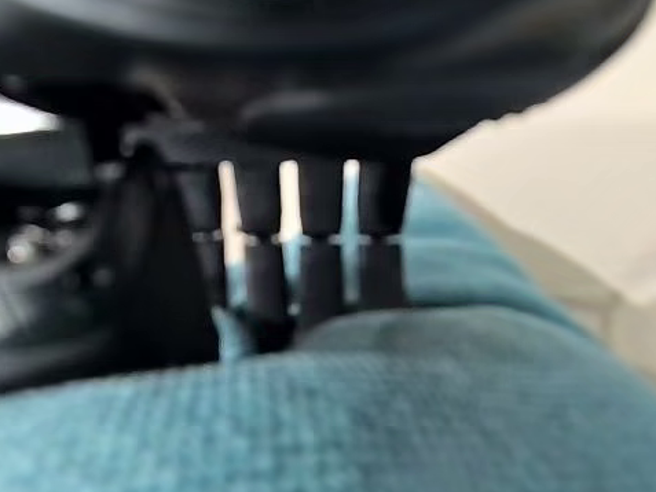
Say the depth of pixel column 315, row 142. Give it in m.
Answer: about 0.071 m
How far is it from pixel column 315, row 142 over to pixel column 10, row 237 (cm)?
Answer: about 5.1 cm
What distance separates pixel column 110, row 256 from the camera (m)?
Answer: about 0.064 m
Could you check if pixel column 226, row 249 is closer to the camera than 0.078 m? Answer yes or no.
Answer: no
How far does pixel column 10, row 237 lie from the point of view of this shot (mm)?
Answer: about 63 mm
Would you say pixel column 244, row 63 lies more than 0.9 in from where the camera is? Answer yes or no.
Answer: yes
